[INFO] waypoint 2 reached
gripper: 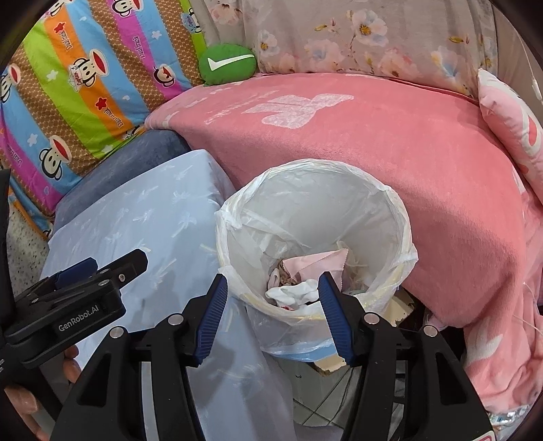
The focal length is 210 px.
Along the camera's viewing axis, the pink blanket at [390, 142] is 29.3 cm out.
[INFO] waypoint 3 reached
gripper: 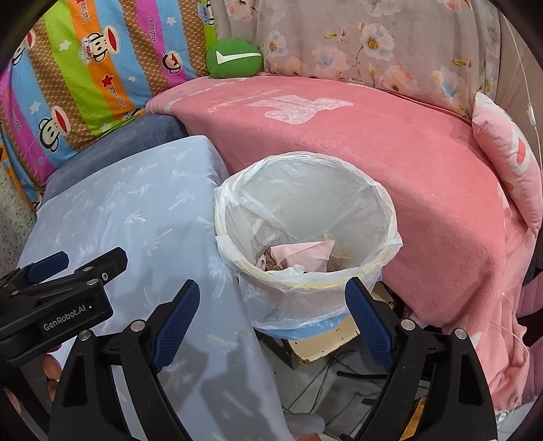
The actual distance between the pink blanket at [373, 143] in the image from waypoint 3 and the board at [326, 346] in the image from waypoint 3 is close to 40.5 cm.
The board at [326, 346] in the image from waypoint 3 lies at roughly 36.6 cm from the camera.
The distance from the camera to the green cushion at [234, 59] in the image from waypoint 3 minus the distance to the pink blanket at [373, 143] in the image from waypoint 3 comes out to 59.2 cm.
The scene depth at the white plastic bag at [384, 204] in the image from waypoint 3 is 26.7 cm.
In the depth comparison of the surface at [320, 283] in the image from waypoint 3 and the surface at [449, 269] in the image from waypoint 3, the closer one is the surface at [320, 283] in the image from waypoint 3.
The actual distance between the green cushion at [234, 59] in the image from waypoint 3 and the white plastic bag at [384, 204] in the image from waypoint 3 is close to 122.4 cm.
